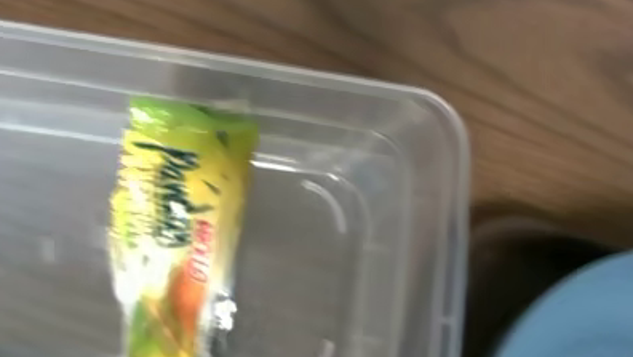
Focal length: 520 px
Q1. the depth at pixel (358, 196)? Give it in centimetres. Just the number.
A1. 27.2

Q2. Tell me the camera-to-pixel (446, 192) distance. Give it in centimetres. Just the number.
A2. 17.9

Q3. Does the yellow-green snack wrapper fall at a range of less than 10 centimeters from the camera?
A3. Nope

